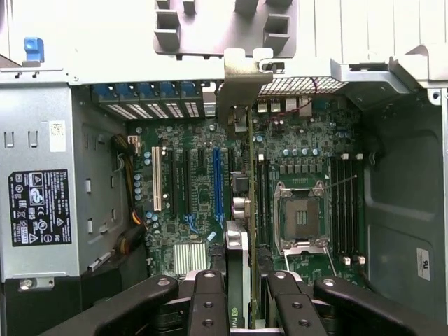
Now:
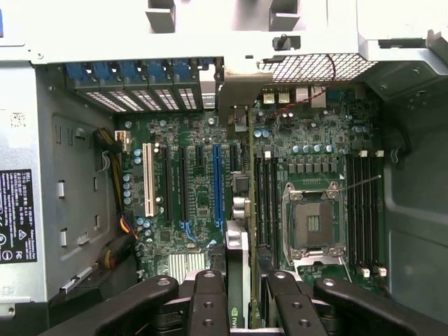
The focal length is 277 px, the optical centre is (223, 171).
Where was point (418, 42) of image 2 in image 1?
[382, 66]
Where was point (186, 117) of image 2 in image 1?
[190, 123]
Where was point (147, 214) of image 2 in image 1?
[155, 209]
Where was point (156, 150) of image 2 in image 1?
[163, 152]
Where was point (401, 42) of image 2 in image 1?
[368, 65]
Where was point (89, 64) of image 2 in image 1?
[113, 84]
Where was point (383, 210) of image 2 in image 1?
[363, 206]
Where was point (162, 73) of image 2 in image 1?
[171, 90]
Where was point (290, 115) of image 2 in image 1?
[281, 122]
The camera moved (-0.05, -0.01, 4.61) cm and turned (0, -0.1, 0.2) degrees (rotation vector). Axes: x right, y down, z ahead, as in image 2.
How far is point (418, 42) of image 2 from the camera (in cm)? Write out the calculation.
Same point in image 1: (382, 66)
Lens distortion: small
With the camera's turn undone = (382, 66) rotated by (0, 0.1, -0.2) degrees = (382, 65)
Shift in x = 382 - 418 = -36 px
Pixels from centre = 382 - 223 = 159 px
Depth = (focal length * move right - pixels from centre * move ahead) / shift = (277 * (-0.05) - 159 * 4.61) / (-36) = (-13.85 - 732.99) / (-36) = -746.84 / (-36) = 20.7 cm
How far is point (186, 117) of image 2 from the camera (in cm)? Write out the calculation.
Same point in image 1: (190, 123)
Lens distortion: small
With the camera's turn undone = (190, 123) rotated by (0, 0.1, -0.2) degrees = (190, 123)
Shift in y = 123 - 117 = 6 px, too small to triangulate
Depth ≈ 33.4 cm
